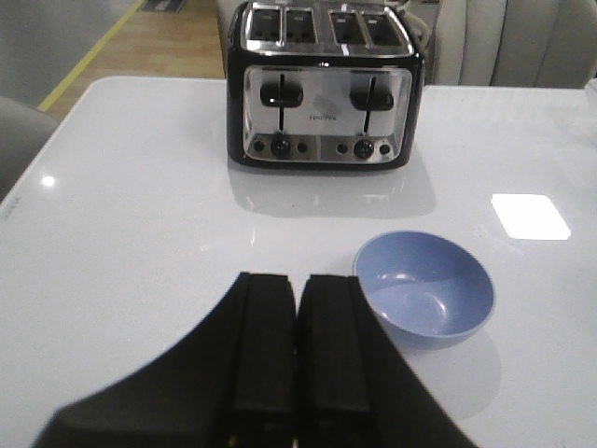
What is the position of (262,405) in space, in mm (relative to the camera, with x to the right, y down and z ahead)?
(-6, 32, 73)

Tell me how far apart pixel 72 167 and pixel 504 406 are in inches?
23.69

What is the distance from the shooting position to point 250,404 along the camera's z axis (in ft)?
0.238

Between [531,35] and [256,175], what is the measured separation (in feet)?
3.581

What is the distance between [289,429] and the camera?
0.238ft

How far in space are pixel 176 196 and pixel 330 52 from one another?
0.273m

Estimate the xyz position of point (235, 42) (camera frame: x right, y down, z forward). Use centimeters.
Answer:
(-8.1, -20.5, 58.6)

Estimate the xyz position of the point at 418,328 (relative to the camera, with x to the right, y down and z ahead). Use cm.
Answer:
(12.0, 12.6, 46.4)

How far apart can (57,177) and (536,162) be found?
27.69 inches

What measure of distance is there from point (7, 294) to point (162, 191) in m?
0.213

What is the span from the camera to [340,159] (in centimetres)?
63.7

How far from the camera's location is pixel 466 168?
0.694 meters

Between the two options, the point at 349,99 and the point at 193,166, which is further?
the point at 193,166

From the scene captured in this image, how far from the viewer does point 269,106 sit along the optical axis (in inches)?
23.38

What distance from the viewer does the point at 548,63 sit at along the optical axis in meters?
1.323

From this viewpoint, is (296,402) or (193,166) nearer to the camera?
(296,402)

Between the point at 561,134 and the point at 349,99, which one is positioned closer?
the point at 349,99

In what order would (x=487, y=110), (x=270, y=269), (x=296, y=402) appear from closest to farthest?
(x=296, y=402), (x=270, y=269), (x=487, y=110)

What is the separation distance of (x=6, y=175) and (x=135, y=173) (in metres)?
0.197

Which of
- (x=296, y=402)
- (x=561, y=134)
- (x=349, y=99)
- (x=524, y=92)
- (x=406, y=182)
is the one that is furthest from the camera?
(x=524, y=92)

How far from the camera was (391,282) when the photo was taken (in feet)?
1.636

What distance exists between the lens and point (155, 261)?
1.702 feet

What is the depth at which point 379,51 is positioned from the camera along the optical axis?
57.6cm
